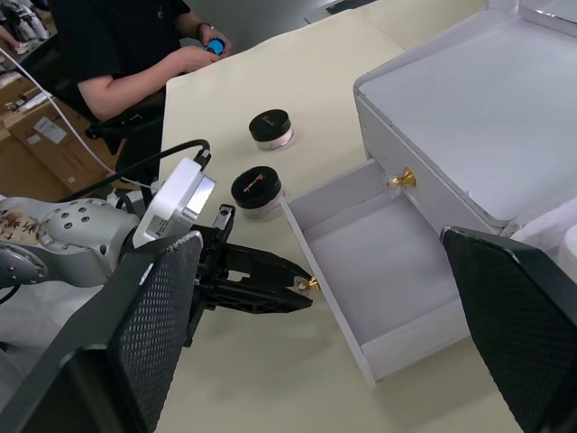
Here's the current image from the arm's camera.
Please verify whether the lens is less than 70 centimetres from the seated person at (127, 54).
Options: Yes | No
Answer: No
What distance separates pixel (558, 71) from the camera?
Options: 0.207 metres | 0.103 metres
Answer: 0.207 metres
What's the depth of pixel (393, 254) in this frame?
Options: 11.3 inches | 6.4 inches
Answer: 11.3 inches
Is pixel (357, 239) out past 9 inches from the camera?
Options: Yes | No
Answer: Yes
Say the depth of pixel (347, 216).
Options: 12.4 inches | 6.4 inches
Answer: 12.4 inches
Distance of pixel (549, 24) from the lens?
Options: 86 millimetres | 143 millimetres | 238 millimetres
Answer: 238 millimetres
